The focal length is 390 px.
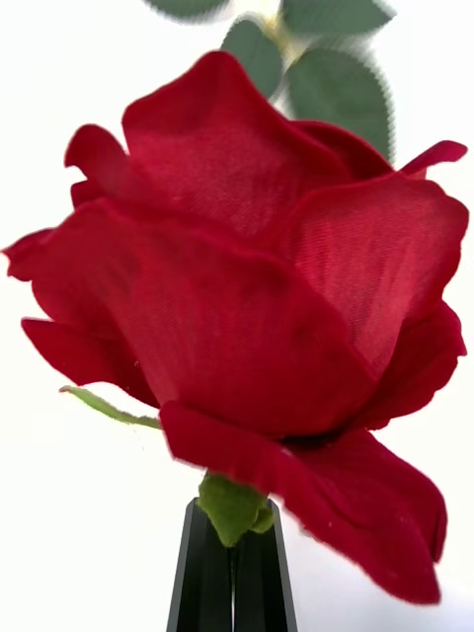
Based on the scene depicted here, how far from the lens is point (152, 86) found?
7.25 inches

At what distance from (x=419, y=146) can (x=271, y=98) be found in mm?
86

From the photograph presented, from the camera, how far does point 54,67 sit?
0.177m

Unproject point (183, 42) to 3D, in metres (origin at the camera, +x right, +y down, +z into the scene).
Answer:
(-0.025, -0.135, 0.188)

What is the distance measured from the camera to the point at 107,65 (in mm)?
181

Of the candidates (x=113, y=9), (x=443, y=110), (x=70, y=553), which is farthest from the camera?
(x=443, y=110)

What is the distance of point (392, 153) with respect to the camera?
0.201 metres

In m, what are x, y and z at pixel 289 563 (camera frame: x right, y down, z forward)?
(0.025, 0.113, 0.175)

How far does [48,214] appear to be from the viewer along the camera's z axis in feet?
0.562

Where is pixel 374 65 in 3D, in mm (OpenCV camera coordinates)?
(74, -133, 203)

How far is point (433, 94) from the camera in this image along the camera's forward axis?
21.2 centimetres

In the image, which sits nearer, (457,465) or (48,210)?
(48,210)

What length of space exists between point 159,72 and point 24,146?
0.073 meters

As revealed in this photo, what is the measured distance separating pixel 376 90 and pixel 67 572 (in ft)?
0.854

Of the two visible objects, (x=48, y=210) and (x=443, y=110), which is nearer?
(x=48, y=210)

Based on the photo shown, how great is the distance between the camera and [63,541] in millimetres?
162

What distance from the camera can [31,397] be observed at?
16.4 centimetres

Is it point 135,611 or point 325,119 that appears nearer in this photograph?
point 135,611

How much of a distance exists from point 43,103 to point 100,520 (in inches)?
7.40

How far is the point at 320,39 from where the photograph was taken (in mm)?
191

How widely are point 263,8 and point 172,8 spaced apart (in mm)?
46

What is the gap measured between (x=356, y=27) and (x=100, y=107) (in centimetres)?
13.3

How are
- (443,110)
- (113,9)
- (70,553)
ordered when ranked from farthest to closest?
1. (443,110)
2. (113,9)
3. (70,553)
